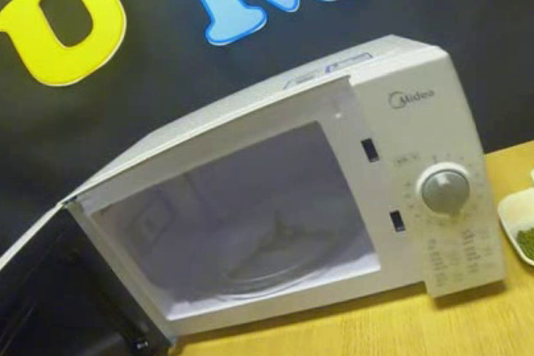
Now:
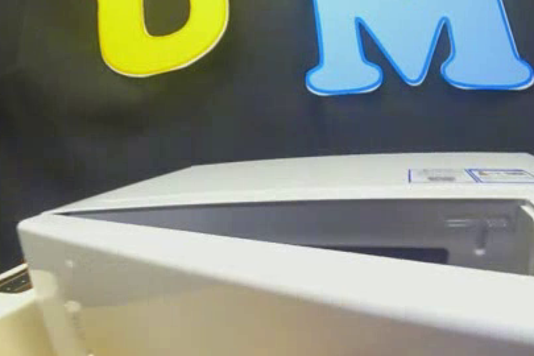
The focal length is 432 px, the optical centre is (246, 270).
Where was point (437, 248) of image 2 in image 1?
[311, 123]
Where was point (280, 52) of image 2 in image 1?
[176, 23]
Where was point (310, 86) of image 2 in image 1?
[212, 41]
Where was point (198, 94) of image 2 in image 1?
[127, 79]
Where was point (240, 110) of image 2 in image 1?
[166, 79]
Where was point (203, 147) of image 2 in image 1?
[151, 117]
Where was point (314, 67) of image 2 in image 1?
[209, 26]
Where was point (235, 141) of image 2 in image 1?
[174, 105]
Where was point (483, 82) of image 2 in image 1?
out of view
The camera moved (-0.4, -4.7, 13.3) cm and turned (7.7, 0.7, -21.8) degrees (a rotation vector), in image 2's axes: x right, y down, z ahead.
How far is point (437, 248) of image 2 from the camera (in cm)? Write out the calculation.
In image 1: (311, 123)
Lens distortion: too large to triangulate
Depth ≈ 17.2 cm
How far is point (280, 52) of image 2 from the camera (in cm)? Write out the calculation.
In image 1: (176, 23)
Lens distortion: too large to triangulate
Depth ≈ 56.8 cm
